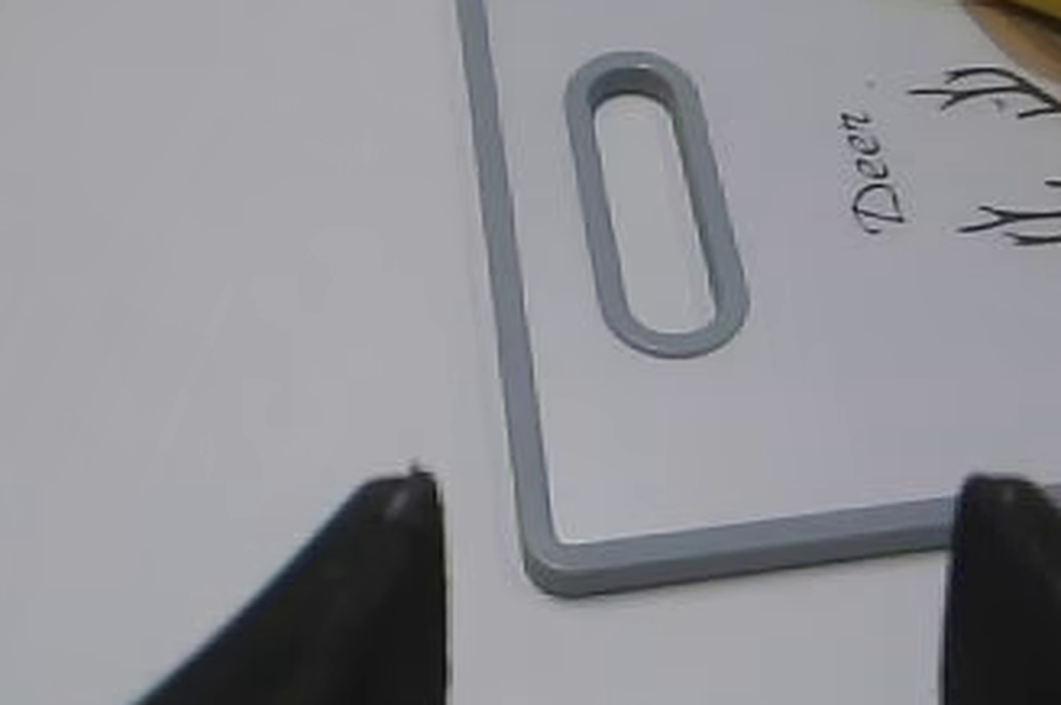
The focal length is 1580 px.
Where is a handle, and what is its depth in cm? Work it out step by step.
Location: (609, 75)
Opposite edges: (585, 218), (721, 191)
Apparent size = sqrt((721 - 585)**2 + (218 - 191)**2) = 139 px
Real size ~ 3.9 cm
Depth = focal length * real size / apparent size = 1580 * 3.9 / 139 = 44.3 cm
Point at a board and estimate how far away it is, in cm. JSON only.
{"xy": [933, 215], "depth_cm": 44.3}
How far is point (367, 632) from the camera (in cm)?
10.2
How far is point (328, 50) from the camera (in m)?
0.48
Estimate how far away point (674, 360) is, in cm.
40.9
